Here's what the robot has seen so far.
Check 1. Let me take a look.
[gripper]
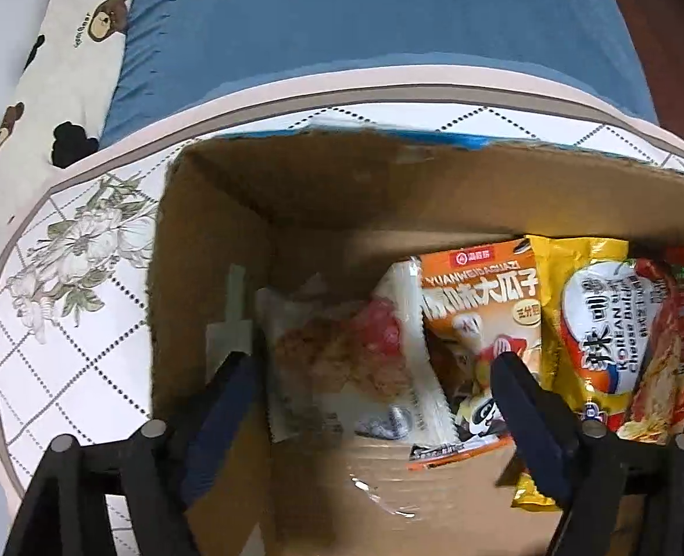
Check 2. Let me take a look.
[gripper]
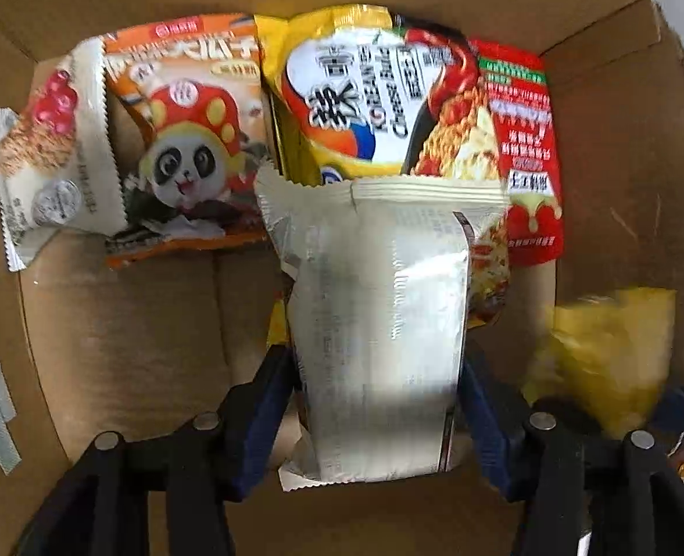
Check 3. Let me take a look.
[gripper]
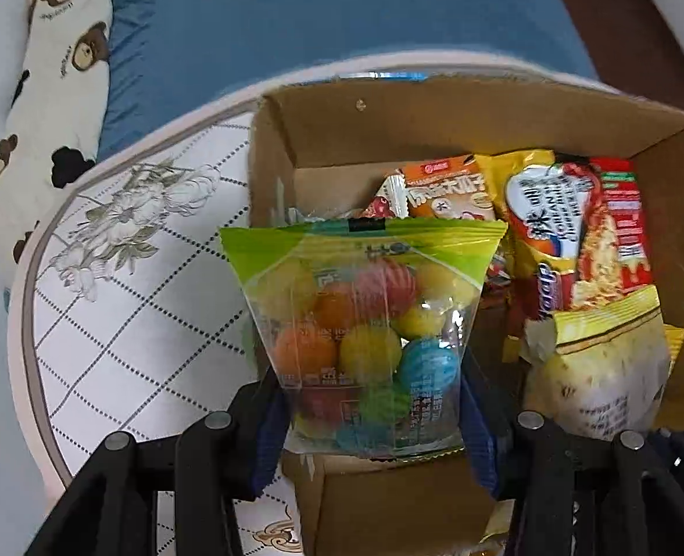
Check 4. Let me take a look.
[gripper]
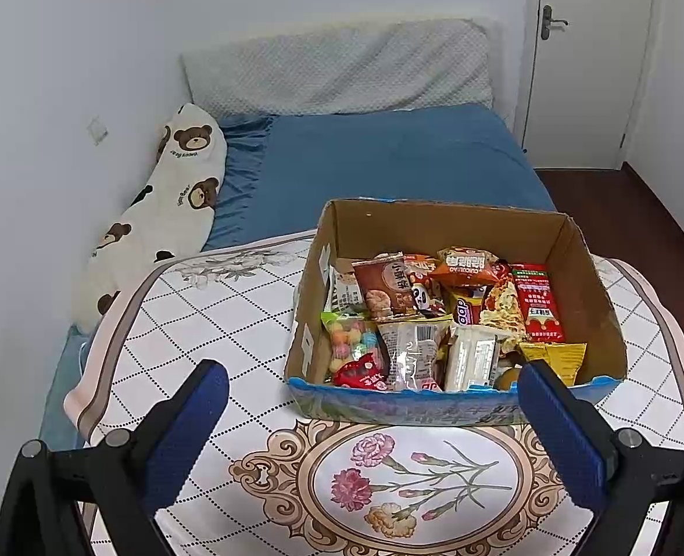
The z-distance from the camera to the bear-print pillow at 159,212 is 106 cm.
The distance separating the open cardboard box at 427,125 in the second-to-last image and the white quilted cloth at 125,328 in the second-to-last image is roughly 26 cm.
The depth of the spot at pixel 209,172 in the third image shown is 26 cm.
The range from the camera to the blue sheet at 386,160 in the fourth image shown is 121 cm.
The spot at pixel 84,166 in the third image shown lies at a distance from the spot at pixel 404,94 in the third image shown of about 75 cm.
